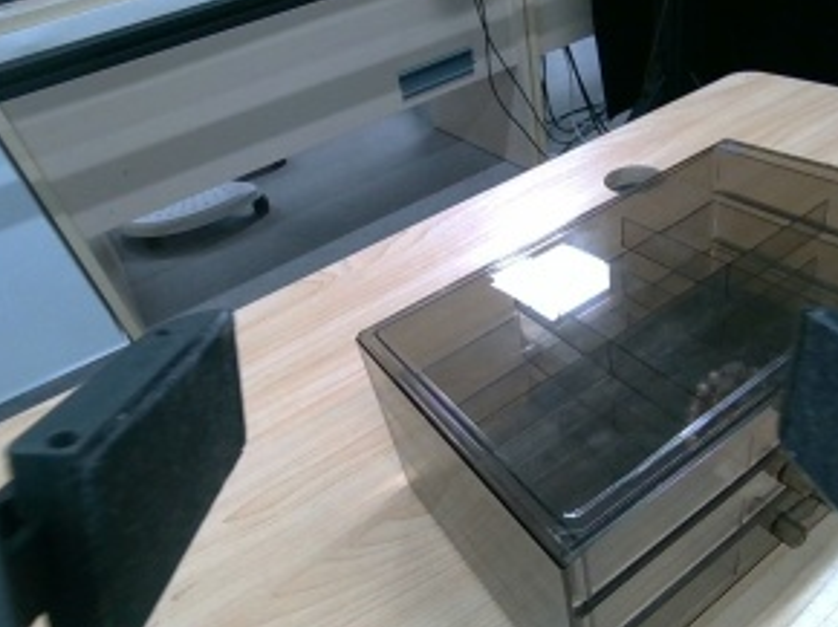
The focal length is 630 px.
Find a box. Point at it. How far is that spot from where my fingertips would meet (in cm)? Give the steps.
Where the fingertips would meet: pixel (496, 341), depth ≈ 11.4 cm
Box: pixel (605, 524), depth ≈ 17.3 cm
Ahead = object depth - fingertip depth = 17.3 - 11.4 = 5.9 cm
Right of the fingertips ≈ 3.5 cm
Down from the fingertips ≈ 5.4 cm
Total distance = sqrt(ahead^2 + right^2 + down^2) = sqrt(5.9^2 + 3.5^2 + 5.4^2) = 8.7 cm
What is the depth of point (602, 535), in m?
0.173
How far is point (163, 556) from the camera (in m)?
0.073
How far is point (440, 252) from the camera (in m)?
0.488
